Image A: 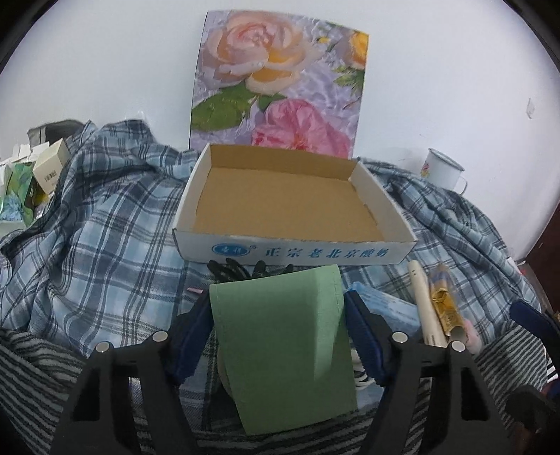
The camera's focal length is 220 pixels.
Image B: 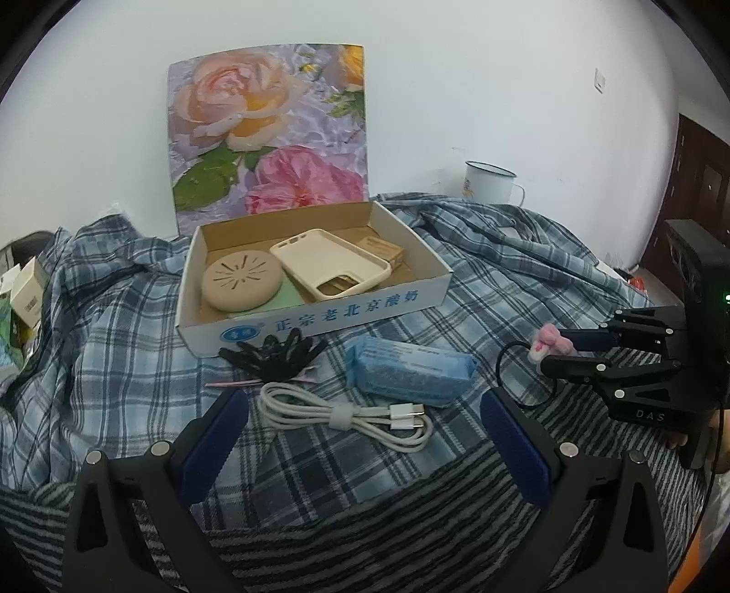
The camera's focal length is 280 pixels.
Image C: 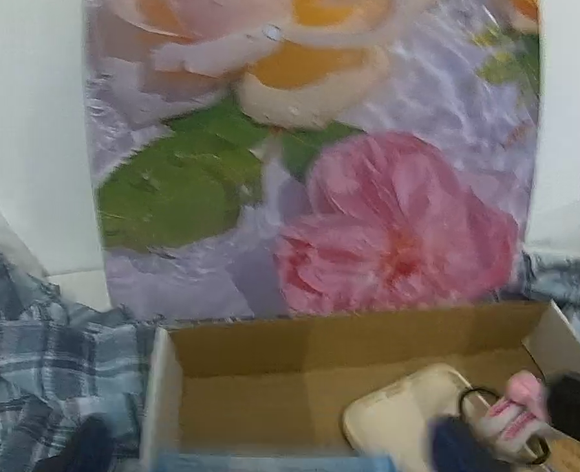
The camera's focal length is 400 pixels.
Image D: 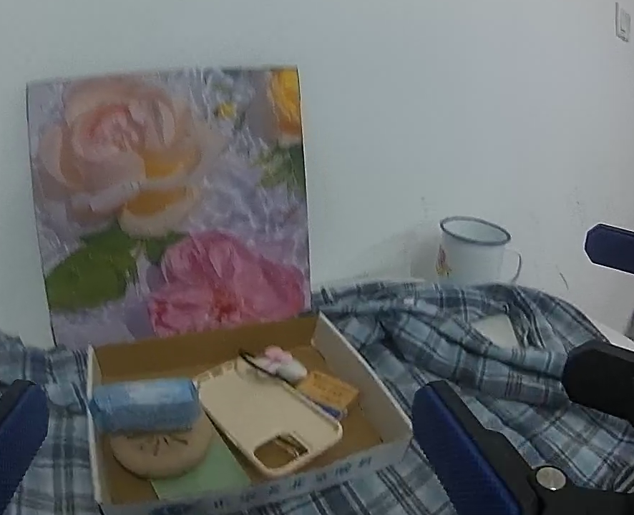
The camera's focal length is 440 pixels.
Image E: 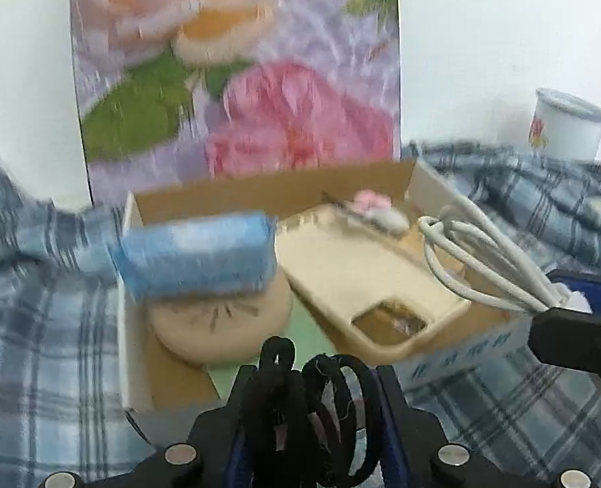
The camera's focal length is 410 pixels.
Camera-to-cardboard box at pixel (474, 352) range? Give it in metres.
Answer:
0.202 metres
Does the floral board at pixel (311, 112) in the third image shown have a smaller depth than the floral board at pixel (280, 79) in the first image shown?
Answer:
Yes
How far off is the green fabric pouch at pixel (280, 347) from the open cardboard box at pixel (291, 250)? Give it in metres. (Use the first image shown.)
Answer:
0.095 metres
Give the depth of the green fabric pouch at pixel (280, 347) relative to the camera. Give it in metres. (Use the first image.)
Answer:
0.095 metres
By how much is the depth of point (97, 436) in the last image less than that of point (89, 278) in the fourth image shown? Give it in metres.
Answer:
0.235 metres
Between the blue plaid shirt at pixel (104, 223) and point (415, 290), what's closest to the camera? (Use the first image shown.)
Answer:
Point (415, 290)
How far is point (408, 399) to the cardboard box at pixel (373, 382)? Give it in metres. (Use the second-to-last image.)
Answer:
0.059 metres
